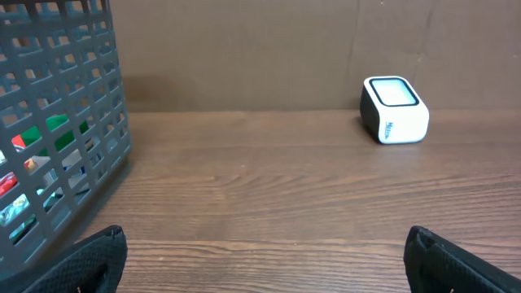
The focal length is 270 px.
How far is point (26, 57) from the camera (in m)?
0.213
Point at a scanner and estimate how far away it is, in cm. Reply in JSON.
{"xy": [394, 110], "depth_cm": 44.7}
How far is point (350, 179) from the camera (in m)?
0.390
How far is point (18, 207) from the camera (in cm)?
22.6
